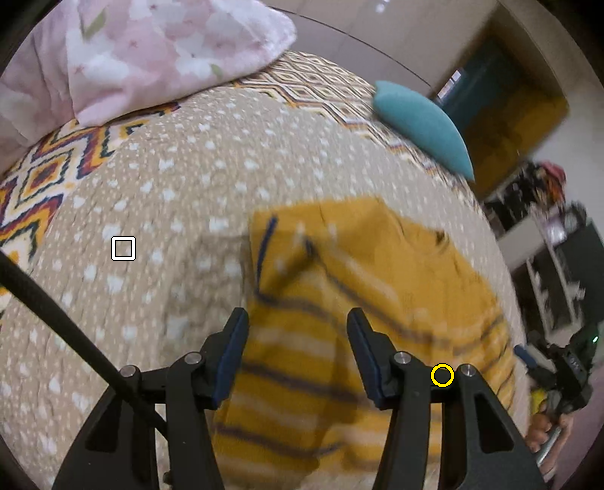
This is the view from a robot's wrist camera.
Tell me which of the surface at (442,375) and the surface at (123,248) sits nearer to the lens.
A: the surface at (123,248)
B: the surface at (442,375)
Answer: B
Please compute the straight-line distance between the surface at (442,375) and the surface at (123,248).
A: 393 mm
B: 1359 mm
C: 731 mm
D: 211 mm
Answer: D
